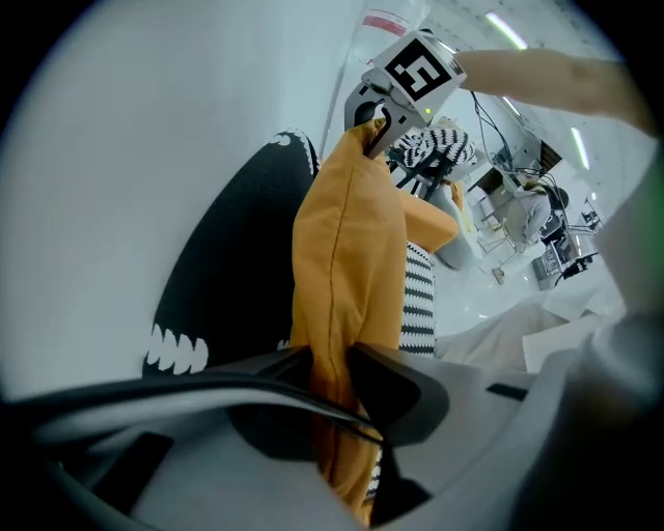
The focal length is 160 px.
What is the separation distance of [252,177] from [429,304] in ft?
2.123

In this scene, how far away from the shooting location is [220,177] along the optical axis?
0.180 meters

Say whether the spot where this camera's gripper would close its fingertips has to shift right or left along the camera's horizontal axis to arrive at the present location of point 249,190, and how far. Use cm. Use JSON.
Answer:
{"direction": "left", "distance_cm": 13.7}

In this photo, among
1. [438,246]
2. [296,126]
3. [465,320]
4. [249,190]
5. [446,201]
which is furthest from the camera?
[465,320]

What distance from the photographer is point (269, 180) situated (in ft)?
0.785

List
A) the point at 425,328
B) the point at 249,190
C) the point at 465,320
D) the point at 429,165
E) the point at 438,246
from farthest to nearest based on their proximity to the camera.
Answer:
the point at 465,320
the point at 429,165
the point at 438,246
the point at 425,328
the point at 249,190

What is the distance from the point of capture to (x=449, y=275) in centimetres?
112.6

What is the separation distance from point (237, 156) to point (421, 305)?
2.131 ft

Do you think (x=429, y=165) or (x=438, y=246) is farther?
(x=429, y=165)

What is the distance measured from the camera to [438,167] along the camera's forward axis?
2.274 feet

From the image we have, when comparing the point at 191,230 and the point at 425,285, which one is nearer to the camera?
the point at 191,230

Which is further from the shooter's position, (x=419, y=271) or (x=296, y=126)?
(x=419, y=271)

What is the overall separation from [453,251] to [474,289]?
55.6cm

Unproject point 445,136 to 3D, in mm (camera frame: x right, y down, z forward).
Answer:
(617, -712, 598)

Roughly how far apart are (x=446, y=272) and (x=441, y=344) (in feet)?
2.816

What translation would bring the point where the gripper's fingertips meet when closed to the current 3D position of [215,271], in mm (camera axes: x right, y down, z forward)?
(-152, -47, 56)

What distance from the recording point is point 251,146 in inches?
8.67

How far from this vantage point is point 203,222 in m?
0.163

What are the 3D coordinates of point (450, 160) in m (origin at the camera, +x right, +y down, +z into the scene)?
(0.620, -0.558, 0.615)

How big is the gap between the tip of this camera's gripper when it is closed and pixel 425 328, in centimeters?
52.2

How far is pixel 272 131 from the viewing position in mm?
261

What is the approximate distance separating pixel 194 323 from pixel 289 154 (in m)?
0.335

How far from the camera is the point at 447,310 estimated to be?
3.306 feet

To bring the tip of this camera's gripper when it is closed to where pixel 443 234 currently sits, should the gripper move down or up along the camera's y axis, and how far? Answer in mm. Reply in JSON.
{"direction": "up", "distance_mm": 173}

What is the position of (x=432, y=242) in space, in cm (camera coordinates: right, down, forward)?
(40.2, -9.7, 57.0)

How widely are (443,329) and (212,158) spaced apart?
4.511 ft

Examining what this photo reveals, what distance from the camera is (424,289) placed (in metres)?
0.541
